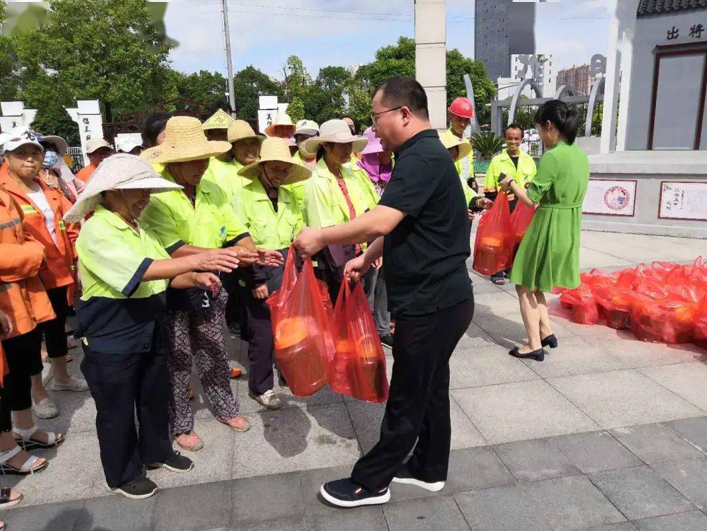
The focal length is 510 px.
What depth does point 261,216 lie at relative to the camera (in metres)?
3.21

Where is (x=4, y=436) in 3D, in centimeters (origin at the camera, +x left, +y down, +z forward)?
(183, 89, 269)

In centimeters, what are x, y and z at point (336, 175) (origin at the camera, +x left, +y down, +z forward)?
(12, -63, 357)

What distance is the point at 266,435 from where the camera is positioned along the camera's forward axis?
3094 millimetres

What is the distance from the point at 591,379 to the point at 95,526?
3.17 m

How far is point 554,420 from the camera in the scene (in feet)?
10.2

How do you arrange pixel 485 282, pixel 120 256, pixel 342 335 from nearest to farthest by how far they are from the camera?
pixel 120 256 → pixel 342 335 → pixel 485 282

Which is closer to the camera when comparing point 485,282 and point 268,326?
point 268,326

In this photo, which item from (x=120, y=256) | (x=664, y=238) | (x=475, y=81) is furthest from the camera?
(x=475, y=81)

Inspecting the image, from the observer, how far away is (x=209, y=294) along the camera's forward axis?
290cm

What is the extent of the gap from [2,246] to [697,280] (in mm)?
4985

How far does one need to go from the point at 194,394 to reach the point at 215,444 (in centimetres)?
73

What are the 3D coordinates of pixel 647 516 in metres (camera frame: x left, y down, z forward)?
(-1.30, 1.11, 2.27)

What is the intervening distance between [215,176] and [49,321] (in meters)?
1.51

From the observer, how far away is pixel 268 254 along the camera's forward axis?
2.81m

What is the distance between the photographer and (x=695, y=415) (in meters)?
3.12

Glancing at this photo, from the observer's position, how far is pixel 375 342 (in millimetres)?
2566

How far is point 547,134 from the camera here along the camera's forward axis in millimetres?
3623

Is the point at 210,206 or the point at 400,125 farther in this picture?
the point at 210,206

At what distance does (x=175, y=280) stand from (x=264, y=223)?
2.59 ft

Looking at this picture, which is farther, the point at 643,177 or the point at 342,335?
the point at 643,177

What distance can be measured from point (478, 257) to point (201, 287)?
238 cm

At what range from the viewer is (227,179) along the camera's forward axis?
3.38m
